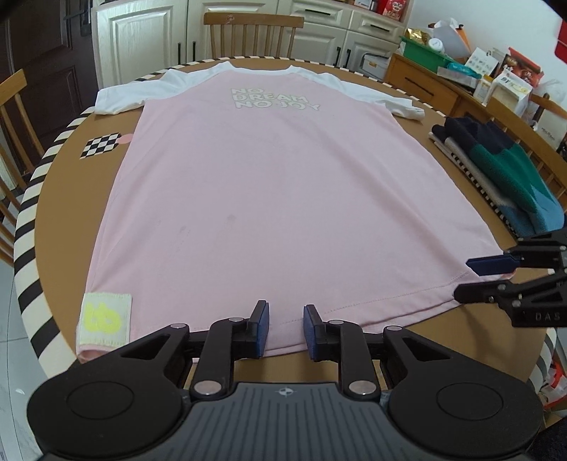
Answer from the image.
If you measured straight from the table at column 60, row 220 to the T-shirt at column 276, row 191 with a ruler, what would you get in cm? The estimated distance from the T-shirt at column 276, row 191 to the table at column 60, row 220 is 22.2 centimetres.
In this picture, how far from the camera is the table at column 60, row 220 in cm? Measured from the camera, the table at column 60, row 220 is 18.7 centimetres away.
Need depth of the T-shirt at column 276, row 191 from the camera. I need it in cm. Looking through the camera, the T-shirt at column 276, row 191 is about 24.3 centimetres away.
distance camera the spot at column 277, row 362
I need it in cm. The spot at column 277, row 362 has a depth from the camera of 15.2 centimetres.
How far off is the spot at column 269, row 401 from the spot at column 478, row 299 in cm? From the spot at column 478, row 299 to the spot at column 269, row 401 it is 19.9 centimetres.
